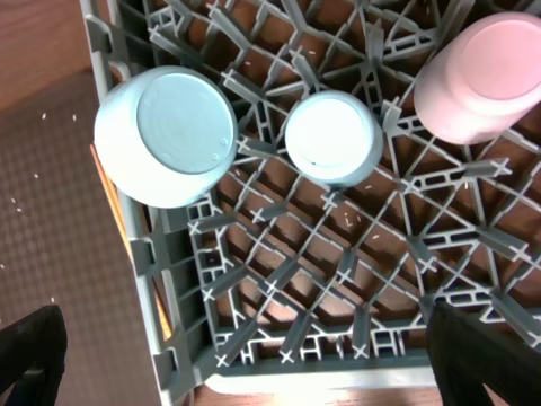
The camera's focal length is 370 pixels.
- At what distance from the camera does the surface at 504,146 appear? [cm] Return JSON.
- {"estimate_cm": 30}
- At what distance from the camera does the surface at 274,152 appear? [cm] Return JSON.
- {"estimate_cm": 33}
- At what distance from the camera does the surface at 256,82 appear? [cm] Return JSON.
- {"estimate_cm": 35}
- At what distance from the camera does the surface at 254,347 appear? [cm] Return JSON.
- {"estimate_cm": 36}
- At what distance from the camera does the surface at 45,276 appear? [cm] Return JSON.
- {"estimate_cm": 44}
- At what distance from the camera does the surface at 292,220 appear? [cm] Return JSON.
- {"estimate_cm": 35}
